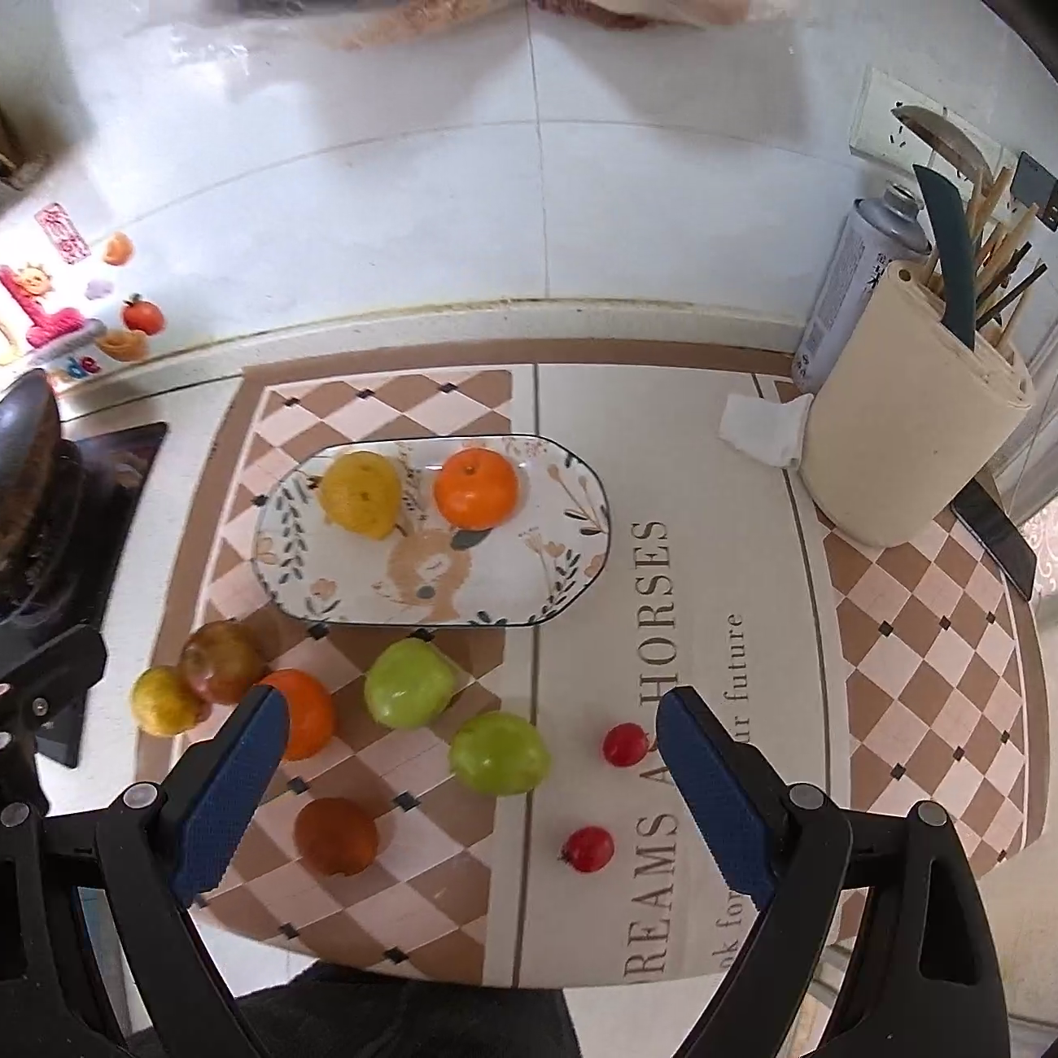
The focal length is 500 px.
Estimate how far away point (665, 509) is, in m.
0.38
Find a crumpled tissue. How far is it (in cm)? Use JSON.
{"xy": [760, 428], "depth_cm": 38.7}
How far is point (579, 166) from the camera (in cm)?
30.1
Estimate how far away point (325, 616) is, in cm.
35.0
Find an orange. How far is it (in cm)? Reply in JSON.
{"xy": [477, 487], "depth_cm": 34.7}
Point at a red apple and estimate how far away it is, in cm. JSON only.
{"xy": [223, 660], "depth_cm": 31.9}
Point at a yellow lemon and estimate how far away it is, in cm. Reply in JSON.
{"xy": [361, 493], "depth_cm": 34.7}
